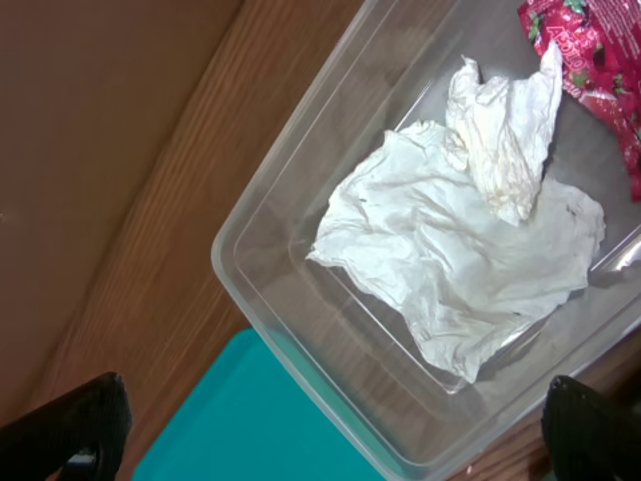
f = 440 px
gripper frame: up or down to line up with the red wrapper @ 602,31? up
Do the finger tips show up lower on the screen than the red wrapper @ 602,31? yes
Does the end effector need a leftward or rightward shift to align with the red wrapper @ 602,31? right
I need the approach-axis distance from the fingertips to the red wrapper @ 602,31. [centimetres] 19.6 centimetres
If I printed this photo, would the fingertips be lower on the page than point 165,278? yes
